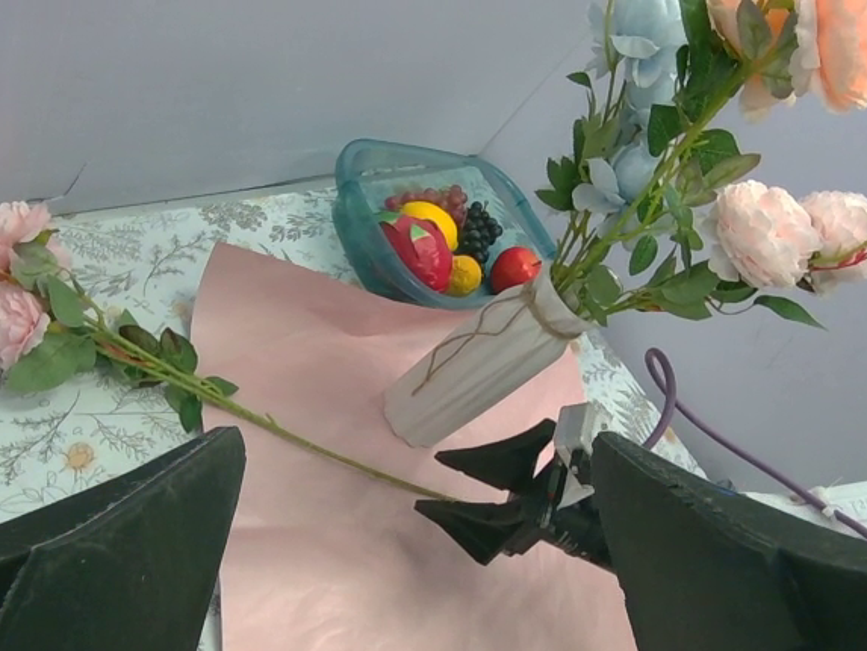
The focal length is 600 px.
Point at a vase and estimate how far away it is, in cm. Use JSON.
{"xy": [521, 332], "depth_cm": 50.6}
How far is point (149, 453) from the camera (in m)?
0.462
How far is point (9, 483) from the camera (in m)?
0.395
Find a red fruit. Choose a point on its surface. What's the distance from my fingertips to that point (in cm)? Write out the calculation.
Where the fingertips would meet: pixel (415, 440), depth ≈ 14.9 cm
Red fruit: pixel (518, 265), depth ≈ 84.8 cm
Forward = object depth − fingertip depth = 84.8 − 14.9 = 69.9 cm
Right of the fingertips ≈ 14.0 cm
Down from the fingertips ≈ -16.5 cm
Distance = √(forward² + right² + down²) = √(69.9² + 14.0² + (-16.5)²) = 73.2 cm
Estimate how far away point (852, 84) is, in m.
0.240
